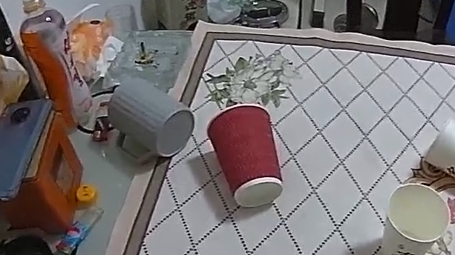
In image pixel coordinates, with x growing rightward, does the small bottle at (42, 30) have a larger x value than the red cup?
No
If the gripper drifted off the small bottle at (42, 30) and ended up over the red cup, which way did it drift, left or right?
Right
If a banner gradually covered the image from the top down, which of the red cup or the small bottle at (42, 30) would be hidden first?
The small bottle
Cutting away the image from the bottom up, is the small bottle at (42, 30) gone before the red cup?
No
